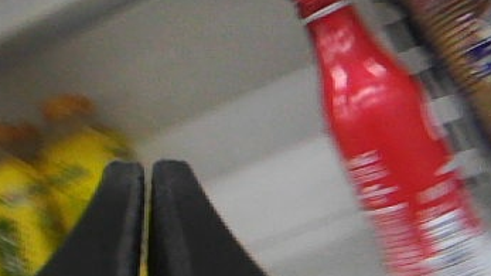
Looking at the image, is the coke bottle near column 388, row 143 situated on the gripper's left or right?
Right
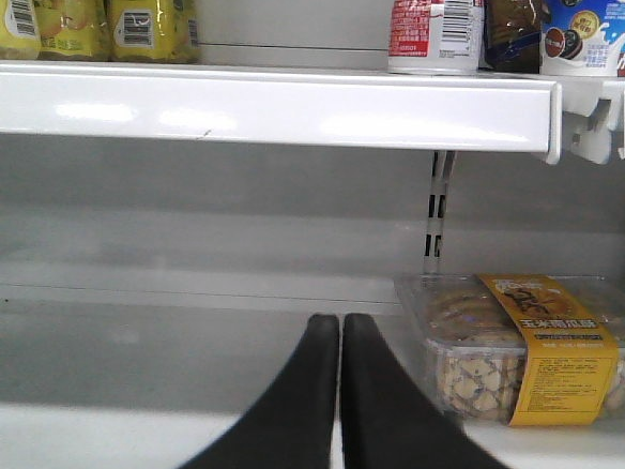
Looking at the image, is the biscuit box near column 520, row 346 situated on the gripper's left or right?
Right
